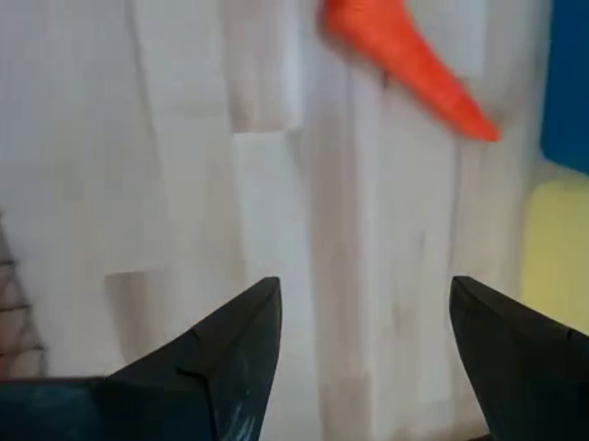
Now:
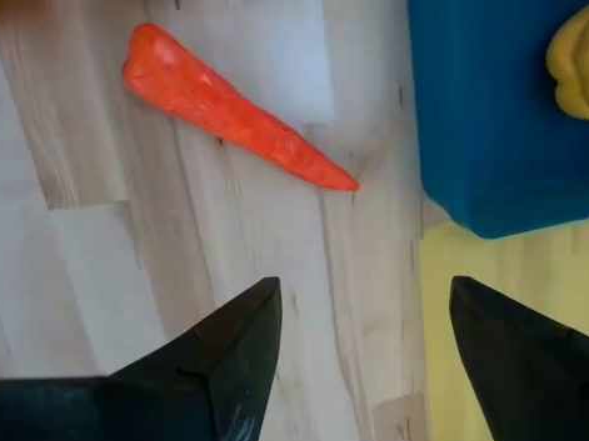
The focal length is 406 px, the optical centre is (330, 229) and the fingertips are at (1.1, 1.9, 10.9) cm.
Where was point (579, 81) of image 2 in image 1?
out of view
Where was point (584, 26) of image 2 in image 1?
out of view
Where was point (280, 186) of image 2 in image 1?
[426, 132]
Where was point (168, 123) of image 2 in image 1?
[344, 57]
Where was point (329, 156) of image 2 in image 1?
[478, 108]
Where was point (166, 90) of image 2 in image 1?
[373, 24]
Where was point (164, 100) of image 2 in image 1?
[368, 33]
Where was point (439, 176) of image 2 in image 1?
[566, 136]
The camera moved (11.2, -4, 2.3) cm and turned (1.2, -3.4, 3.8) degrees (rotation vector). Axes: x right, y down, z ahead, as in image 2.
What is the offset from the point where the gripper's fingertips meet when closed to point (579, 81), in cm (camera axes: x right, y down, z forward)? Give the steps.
Match in image 1: out of view, so can't triangulate
Depth by eye ≈ 24.1 cm
Right of the camera ≈ 14.9 cm
Down from the camera ≈ -8.9 cm
Offset = (right, down, depth) - fingertips = (14.9, -8.9, 24.1) - (1.1, 1.9, 10.9) = (13.8, -10.8, 13.2) cm
Is that point where the fingertips would close? no
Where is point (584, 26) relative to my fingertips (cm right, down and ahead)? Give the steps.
Match in image 1: out of view, so can't triangulate
Depth by eye ≈ 23.7 cm
Right of the camera ≈ 15.0 cm
Down from the camera ≈ -12.0 cm
Offset = (right, down, depth) - fingertips = (15.0, -12.0, 23.7) - (1.1, 1.9, 10.9) = (13.9, -13.9, 12.8) cm
Is that point where the fingertips would close? no
